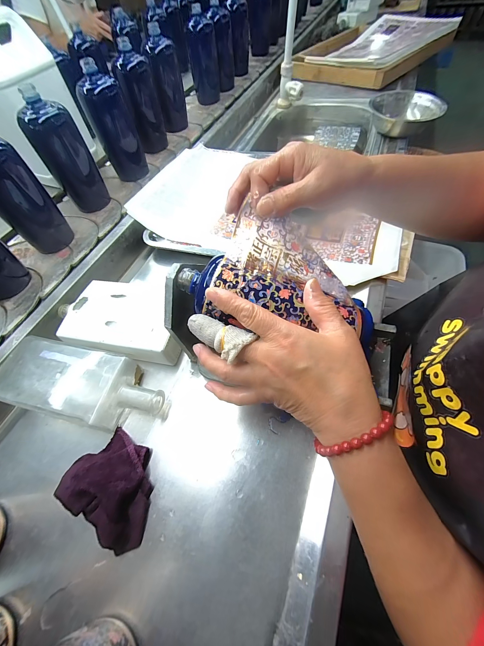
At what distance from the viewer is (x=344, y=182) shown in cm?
22.6

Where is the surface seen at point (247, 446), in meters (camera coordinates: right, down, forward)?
(0.007, 0.143, 0.278)

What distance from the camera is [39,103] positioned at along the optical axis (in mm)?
404

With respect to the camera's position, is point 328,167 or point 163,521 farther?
point 163,521

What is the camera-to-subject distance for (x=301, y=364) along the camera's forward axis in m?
0.187

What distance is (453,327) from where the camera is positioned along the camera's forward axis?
0.791 ft

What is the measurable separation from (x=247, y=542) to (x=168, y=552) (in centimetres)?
7.9

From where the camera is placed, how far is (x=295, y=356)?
0.620 feet

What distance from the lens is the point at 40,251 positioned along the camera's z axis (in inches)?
18.40

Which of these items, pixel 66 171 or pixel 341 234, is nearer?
pixel 341 234

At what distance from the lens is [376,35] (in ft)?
3.201

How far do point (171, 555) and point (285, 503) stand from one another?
12.3cm

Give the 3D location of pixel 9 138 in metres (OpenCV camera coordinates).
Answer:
(-0.451, -0.355, 0.478)

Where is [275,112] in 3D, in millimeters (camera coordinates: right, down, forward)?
(105, -659, 788)

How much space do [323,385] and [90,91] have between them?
65.2cm

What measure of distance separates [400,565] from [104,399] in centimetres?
30.6

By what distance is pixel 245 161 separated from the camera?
23.55 inches

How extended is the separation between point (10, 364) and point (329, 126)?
993mm

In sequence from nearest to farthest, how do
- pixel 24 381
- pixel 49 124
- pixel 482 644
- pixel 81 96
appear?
1. pixel 482 644
2. pixel 24 381
3. pixel 49 124
4. pixel 81 96

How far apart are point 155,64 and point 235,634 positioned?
3.183 ft

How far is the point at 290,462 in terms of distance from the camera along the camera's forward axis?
0.265 m

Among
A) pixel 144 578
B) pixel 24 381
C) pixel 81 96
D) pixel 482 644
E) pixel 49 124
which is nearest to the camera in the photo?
pixel 482 644
